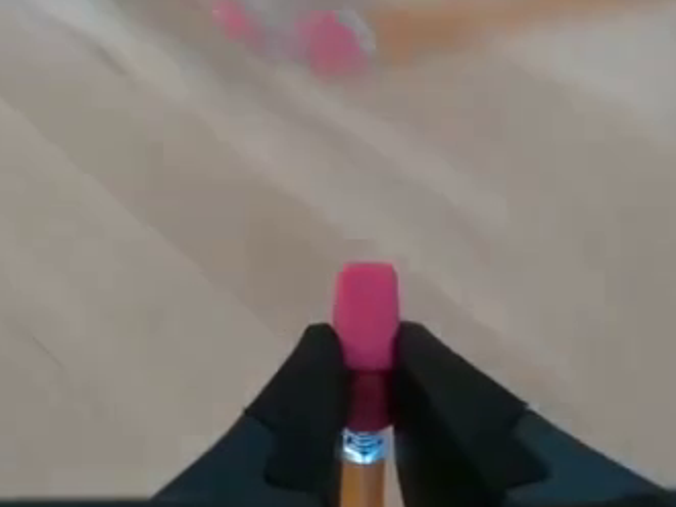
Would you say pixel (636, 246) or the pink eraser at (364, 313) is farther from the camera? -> pixel (636, 246)
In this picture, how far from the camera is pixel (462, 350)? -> 243mm
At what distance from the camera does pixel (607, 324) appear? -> 231mm
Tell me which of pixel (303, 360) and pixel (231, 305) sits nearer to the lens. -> pixel (303, 360)
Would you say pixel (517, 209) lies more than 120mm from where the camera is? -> yes
